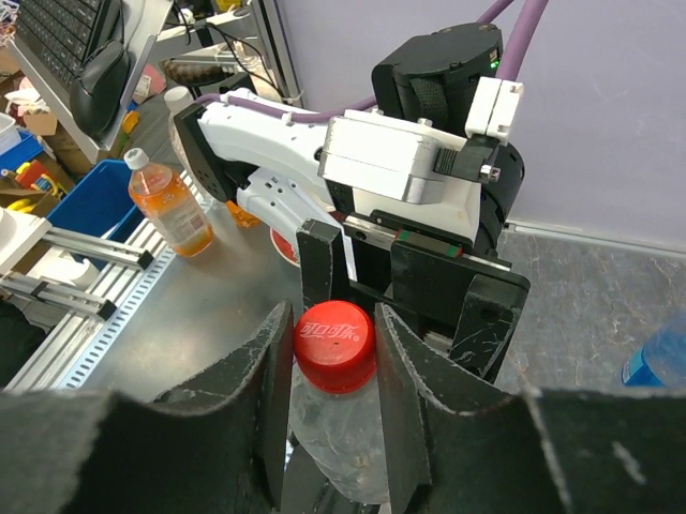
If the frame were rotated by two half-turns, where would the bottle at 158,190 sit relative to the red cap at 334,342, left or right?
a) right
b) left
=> b) left
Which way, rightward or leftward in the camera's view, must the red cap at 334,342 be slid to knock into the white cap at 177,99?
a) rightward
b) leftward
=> b) leftward
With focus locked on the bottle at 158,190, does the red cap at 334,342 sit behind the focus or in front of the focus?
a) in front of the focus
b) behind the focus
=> a) in front of the focus
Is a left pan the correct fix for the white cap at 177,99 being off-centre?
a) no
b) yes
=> b) yes
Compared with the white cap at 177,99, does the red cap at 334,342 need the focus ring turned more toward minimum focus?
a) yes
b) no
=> a) yes
